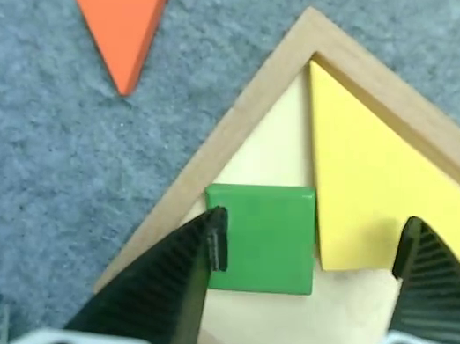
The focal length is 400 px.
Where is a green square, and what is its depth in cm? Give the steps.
Position in the image: (263, 237)
Endpoints: (257, 291), (261, 186)
Apparent size = sqrt((261 - 257)**2 + (291 - 186)**2) = 105 px
True size ~ 3.6 cm
Distance = focal length * true size / apparent size = 400 * 3.6 / 105 = 13.7 cm
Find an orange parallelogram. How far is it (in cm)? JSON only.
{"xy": [127, 0], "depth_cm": 12.2}
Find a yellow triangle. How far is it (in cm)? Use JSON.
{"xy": [378, 189], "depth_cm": 12.7}
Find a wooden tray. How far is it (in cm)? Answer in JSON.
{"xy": [229, 136], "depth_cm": 12.9}
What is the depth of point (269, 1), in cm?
12.9
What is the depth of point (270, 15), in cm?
13.0
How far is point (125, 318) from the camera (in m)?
0.08
